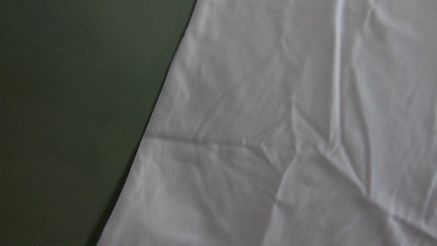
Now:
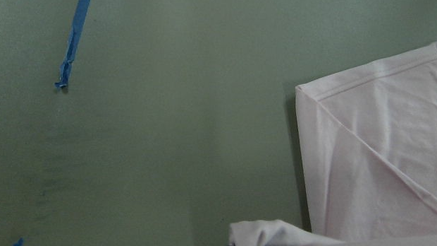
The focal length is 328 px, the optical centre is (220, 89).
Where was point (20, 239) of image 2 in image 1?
out of view
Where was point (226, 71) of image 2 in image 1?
out of view
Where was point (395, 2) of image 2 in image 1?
out of view
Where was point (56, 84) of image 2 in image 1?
out of view
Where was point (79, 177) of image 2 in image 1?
out of view
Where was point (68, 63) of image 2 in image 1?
out of view
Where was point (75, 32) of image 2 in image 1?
out of view
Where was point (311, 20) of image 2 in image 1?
out of view
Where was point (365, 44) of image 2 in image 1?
out of view
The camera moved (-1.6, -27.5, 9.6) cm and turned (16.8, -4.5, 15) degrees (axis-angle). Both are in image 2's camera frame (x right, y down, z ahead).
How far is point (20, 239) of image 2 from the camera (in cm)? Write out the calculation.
Match in image 1: out of view, so can't triangulate
Depth by eye ≈ 21.7 cm
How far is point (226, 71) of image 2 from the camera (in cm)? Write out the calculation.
Match in image 1: out of view, so can't triangulate
Depth by eye ≈ 26.6 cm
